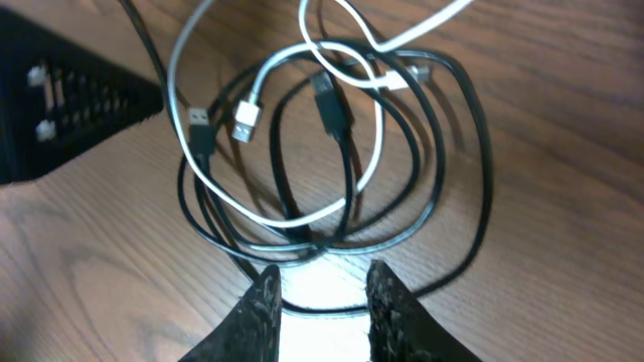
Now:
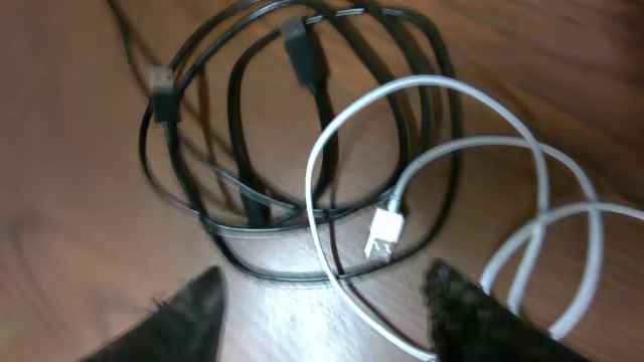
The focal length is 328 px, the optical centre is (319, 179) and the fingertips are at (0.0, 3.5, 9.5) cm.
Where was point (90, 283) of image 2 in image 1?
[137, 312]
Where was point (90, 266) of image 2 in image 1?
[136, 297]
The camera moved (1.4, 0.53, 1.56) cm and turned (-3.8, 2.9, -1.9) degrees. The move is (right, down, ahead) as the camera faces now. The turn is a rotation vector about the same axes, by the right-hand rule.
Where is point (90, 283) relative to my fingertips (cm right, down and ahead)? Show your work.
Match in image 1: (137, 312)
Lens distortion: small, but the shift is too small to rely on once the turn is undone
Estimated depth: about 24.5 cm
Right of the camera: about -17.4 cm
Down from the camera: about 7.8 cm
From the fingertips = (right, down, depth) - fingertips = (-17.4, 7.8, 24.5) - (0.0, 3.5, 9.5) = (-17.4, 4.3, 15.0) cm
Between the fingers? no
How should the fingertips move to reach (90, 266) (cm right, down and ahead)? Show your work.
Match in image 1: (136, 297)
Lens distortion: small, but the shift is too small to rely on once the turn is undone
Estimated depth: about 24.5 cm
Right of the camera: about -17.3 cm
Down from the camera: about 6.6 cm
From the fingertips = (right, down, depth) - fingertips = (-17.3, 6.6, 24.5) - (0.0, 3.5, 9.5) = (-17.3, 3.1, 15.0) cm
Between the fingers? no
